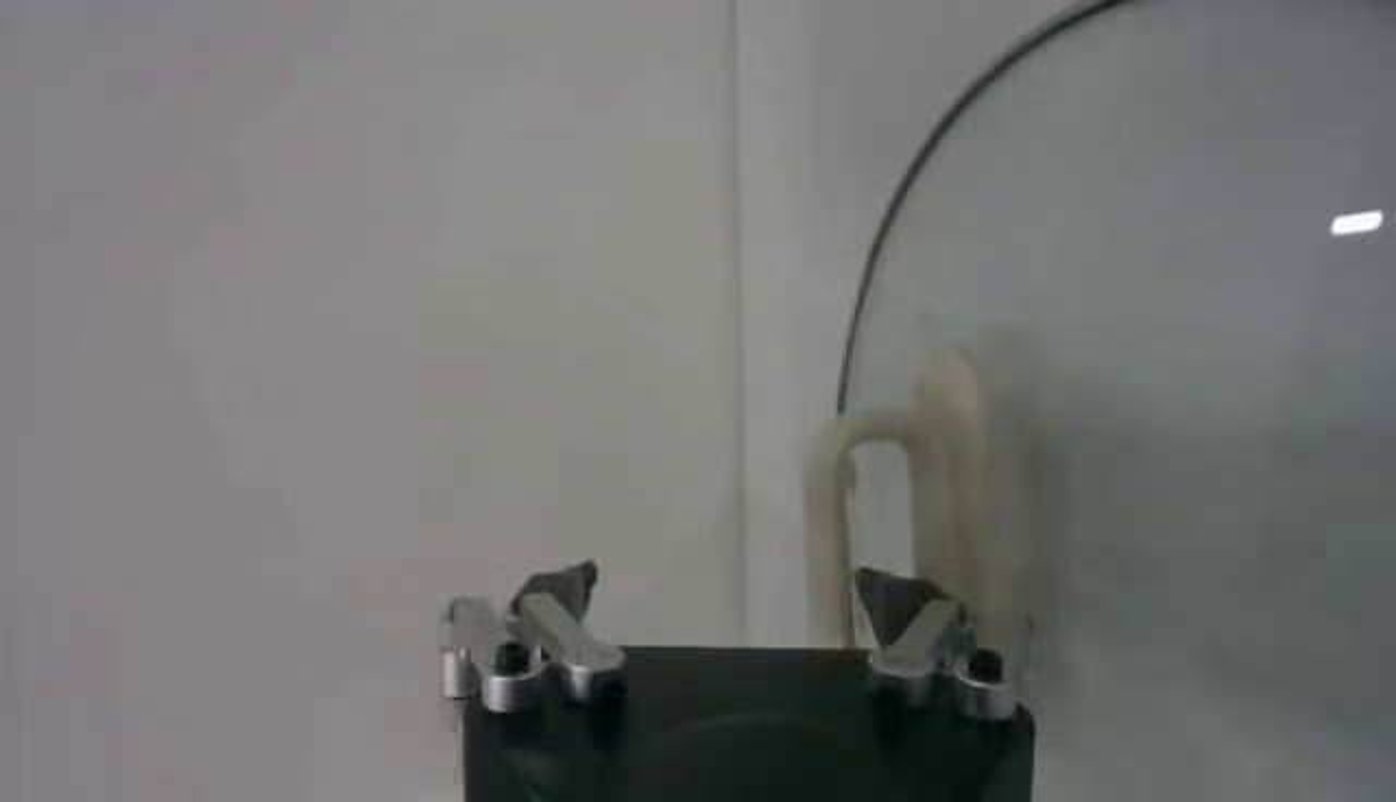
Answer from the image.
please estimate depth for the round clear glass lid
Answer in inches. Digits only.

6.5

